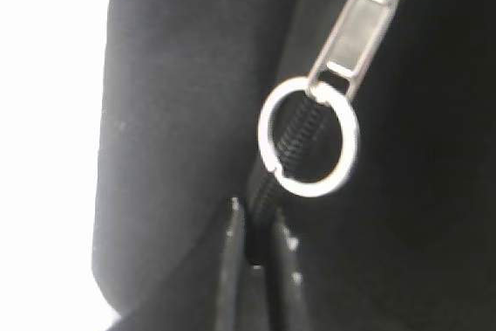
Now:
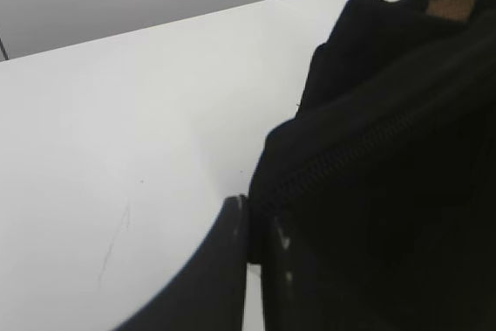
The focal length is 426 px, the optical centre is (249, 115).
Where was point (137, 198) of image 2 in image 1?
out of view
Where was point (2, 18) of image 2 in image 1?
out of view
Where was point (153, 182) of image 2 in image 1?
out of view
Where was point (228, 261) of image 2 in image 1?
on the gripper
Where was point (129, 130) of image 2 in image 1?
out of view
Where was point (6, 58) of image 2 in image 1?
out of view
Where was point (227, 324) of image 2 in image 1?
on the gripper
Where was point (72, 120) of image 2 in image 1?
out of view
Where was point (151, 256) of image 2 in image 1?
out of view
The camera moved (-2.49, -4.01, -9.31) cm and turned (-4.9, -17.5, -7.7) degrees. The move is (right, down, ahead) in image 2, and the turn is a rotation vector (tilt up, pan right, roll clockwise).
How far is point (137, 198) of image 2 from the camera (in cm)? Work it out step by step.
In image 1: out of view, so can't triangulate
Estimated depth ~ 30.3 cm
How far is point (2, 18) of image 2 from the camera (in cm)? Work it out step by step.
In image 1: out of view, so can't triangulate
Estimated depth ~ 47.1 cm
